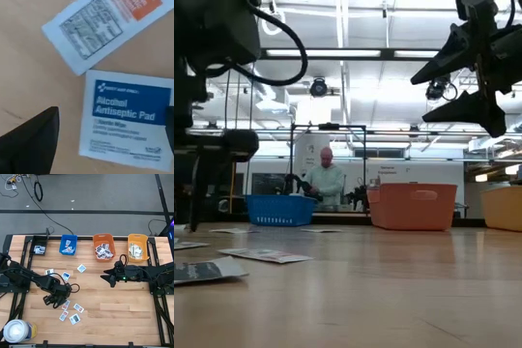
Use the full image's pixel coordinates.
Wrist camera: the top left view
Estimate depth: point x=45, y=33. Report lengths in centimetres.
11.2 centimetres or so.
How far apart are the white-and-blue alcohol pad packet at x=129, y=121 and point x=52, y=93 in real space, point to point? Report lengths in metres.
~0.045 metres
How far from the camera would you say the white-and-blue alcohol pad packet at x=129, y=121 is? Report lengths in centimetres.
Depth: 11.6 centimetres.
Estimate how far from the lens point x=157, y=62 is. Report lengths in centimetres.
Estimated at 10.8 centimetres.
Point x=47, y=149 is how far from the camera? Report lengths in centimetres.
8.9 centimetres from the camera.
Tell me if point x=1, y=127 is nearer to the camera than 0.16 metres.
yep
